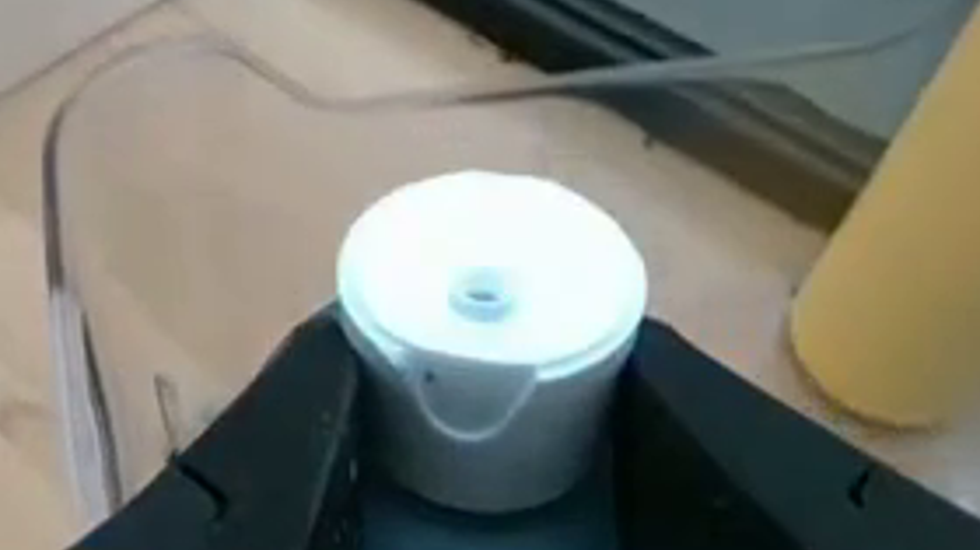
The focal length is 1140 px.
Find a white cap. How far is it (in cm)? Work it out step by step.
Pixel: (491, 267)
Endpoints: (417, 491), (528, 181)
Apparent span = sqrt((528 - 417)**2 + (491 - 181)**2) = 329 px
Real span ~ 3.1 cm
Depth = focal length * real span / apparent span = 1140 * 3.1 / 329 = 10.7 cm
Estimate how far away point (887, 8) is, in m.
1.885
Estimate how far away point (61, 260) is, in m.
0.298
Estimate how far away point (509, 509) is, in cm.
9.8
